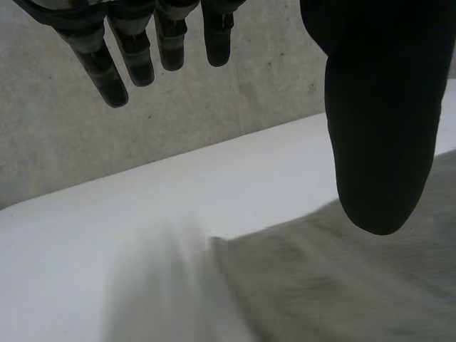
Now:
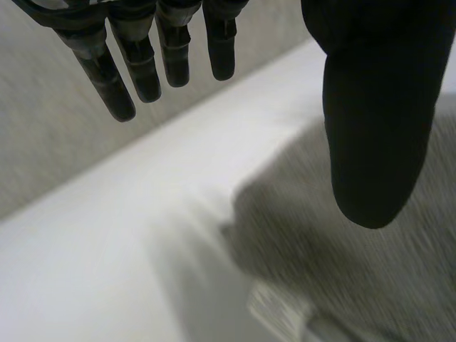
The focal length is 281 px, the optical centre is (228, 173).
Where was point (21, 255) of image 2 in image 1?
[105, 212]
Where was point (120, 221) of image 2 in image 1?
[207, 203]
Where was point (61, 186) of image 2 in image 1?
[143, 164]
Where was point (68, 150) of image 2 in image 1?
[159, 134]
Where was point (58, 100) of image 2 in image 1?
[166, 88]
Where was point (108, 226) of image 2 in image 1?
[195, 205]
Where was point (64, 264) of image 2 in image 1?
[151, 228]
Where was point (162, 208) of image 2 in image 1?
[253, 200]
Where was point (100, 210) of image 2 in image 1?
[186, 191]
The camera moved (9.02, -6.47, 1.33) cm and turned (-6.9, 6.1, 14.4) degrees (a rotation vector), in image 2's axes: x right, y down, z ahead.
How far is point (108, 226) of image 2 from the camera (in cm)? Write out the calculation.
Same point in image 1: (195, 205)
Lens distortion: small
Without the rotation = (195, 205) rotated by (6.9, -6.1, -14.4) degrees = (170, 183)
Parallax in x = 170 − 108 = 62 px
Pixels from centre = 170 − 228 = -58 px
Depth = (focal length × move right − pixels from centre × move ahead) / parallax = (281 × 9.02 − (-58) × 1.33) / 62 = (2534.62 − (-77.14)) / 62 = 2611.76 / 62 = 42.1 cm
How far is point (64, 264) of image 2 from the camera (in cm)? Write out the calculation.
Same point in image 1: (151, 228)
Lens distortion: small
Without the rotation = (151, 228) rotated by (6.9, -6.1, -14.4) degrees = (132, 216)
Parallax in x = 132 − 64 = 68 px
Pixels from centre = 132 − 228 = -96 px
Depth = (focal length × move right − pixels from centre × move ahead) / parallax = (281 × 9.02 − (-96) × 1.33) / 68 = (2534.62 − (-127.68)) / 68 = 2662.3 / 68 = 39.2 cm
